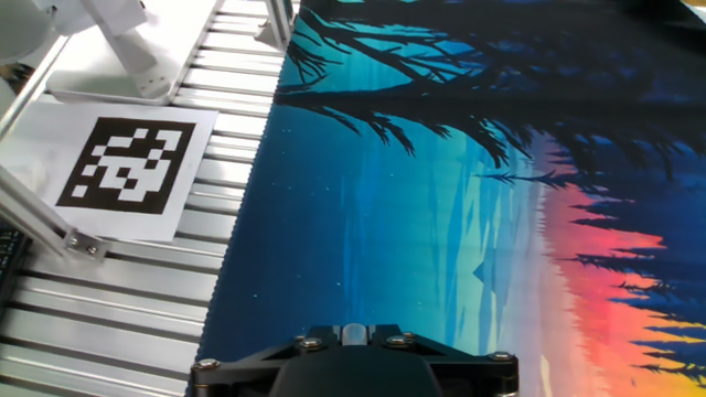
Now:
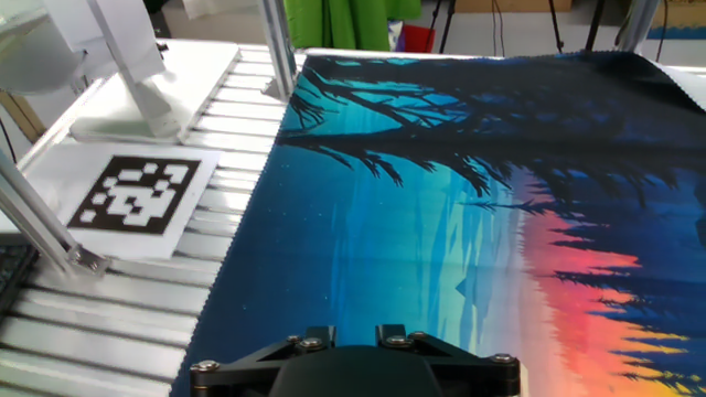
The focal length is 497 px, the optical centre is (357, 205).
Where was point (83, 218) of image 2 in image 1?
[74, 194]
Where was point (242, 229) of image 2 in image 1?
[245, 206]
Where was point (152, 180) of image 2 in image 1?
[145, 148]
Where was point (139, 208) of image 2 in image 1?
[133, 182]
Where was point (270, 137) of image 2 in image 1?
[268, 94]
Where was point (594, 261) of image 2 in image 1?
[617, 242]
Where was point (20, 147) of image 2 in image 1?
out of view
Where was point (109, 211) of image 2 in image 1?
[102, 185]
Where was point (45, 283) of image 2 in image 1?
[43, 270]
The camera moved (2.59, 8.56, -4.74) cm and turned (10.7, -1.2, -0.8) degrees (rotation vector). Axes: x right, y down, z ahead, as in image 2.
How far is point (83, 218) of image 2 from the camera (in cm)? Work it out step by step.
Same point in image 1: (74, 194)
Lens distortion: small
With the camera's turn undone = (74, 194) rotated by (-10.7, 1.2, 0.8) degrees = (84, 283)
Shift in y = 283 - 218 = 65 px
Pixels from centre = 283 - 205 = 78 px
Depth = (focal length * move down - pixels from centre * move ahead) / shift = (497 * 8.56 - 78 * (-4.74)) / 65 = (4254.32 - (-369.72)) / 65 = 4624.04 / 65 = 71.1 cm
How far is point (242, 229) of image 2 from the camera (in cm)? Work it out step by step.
Same point in image 1: (245, 206)
Lens distortion: small
With the camera's turn undone = (245, 206) rotated by (-10.7, 1.2, 0.8) degrees = (253, 298)
Shift in y = 298 - 229 = 69 px
Pixels from centre = 298 - 205 = 93 px
Depth = (focal length * move down - pixels from centre * move ahead) / shift = (497 * 8.56 - 93 * (-4.74)) / 69 = (4254.32 - (-440.82)) / 69 = 4695.14 / 69 = 68.0 cm
